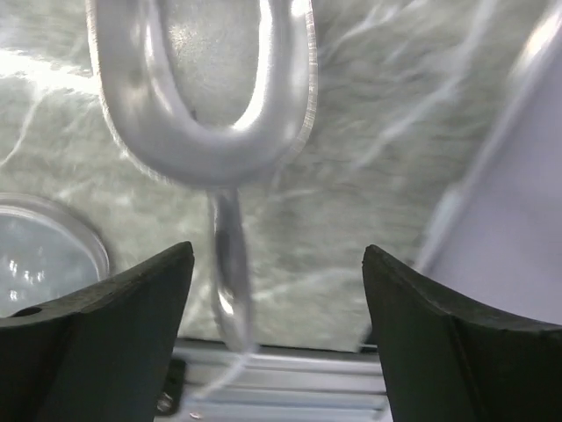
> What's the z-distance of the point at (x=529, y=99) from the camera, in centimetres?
About 18.8cm from the camera.
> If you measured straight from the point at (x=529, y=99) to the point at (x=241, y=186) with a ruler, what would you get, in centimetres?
It's about 16.6cm.
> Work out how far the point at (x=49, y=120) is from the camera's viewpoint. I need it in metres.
I'd estimate 0.165m.
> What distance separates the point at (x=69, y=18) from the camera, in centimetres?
That's 14.4cm.
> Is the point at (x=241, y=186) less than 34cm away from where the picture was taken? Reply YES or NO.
YES
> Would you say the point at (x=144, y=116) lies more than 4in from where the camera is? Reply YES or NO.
YES
